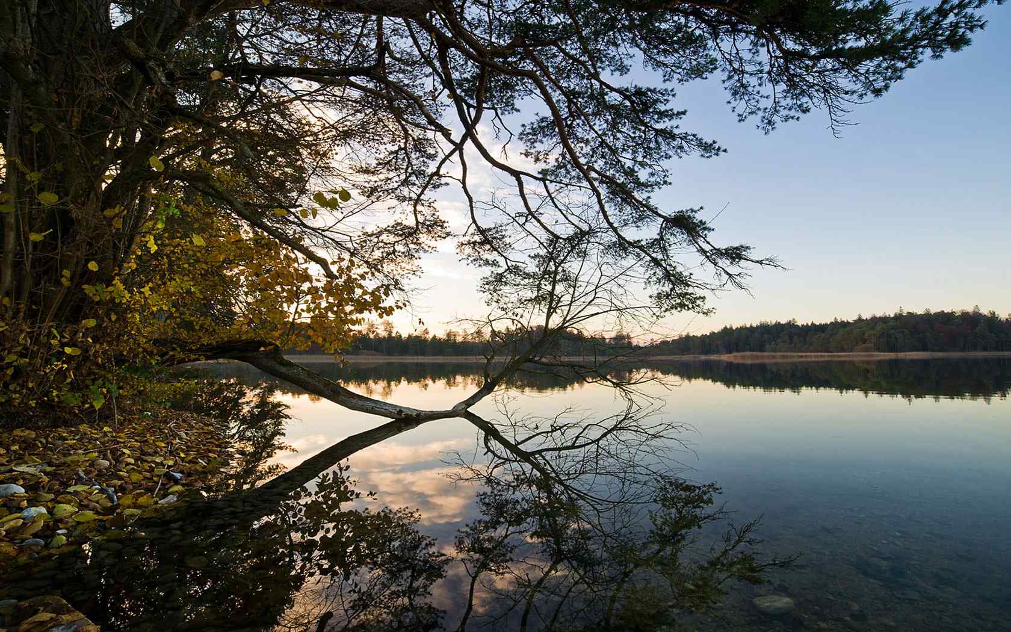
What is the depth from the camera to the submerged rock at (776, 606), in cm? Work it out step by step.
Opposite edges: (752, 603), (795, 603)
Actual size across the line of sight ≈ 24.9 cm
Apparent size = 795 − 752 = 43 px
Focal length ≈ 480 px
Distance from the camera = focal length × actual size ÷ apparent size = 480 × 24.9 ÷ 43 = 278.0 cm
